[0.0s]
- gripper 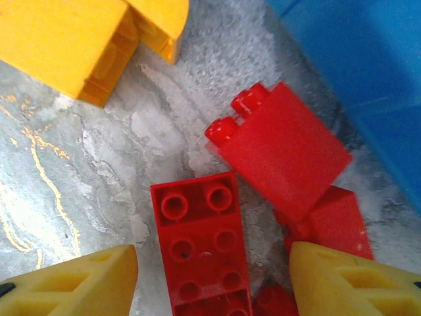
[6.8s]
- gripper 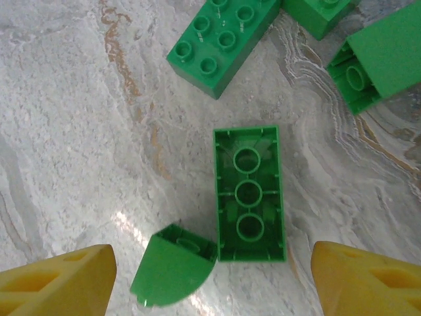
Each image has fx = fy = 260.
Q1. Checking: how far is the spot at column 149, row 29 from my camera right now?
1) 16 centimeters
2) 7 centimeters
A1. 1) 16 centimeters

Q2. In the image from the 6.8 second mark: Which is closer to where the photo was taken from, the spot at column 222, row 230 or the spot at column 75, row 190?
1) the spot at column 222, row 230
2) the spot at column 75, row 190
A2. 1) the spot at column 222, row 230

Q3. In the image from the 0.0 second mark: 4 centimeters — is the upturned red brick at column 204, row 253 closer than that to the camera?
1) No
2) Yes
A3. 1) No

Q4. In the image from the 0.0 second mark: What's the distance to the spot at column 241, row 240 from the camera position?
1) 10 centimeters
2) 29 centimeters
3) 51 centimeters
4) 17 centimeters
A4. 1) 10 centimeters

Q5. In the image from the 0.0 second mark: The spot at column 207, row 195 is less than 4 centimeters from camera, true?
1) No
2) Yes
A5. 1) No

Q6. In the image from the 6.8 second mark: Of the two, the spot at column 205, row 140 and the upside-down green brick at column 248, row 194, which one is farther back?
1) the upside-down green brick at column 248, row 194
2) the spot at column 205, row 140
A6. 2) the spot at column 205, row 140

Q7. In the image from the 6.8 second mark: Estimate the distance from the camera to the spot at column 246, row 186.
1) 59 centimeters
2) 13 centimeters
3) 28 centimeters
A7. 2) 13 centimeters

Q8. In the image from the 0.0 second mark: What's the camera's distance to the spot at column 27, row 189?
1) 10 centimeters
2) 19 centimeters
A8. 1) 10 centimeters

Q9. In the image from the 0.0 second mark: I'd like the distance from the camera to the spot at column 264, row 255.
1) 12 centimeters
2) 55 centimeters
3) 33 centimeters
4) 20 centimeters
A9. 1) 12 centimeters

